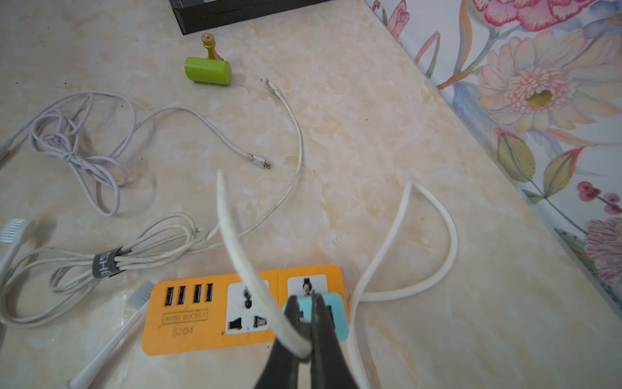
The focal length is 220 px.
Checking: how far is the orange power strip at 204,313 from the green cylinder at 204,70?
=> They're about 28.6cm apart.
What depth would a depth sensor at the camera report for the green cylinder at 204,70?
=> I'd estimate 30.6cm.
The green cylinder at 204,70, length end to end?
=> Approximately 6.2cm.
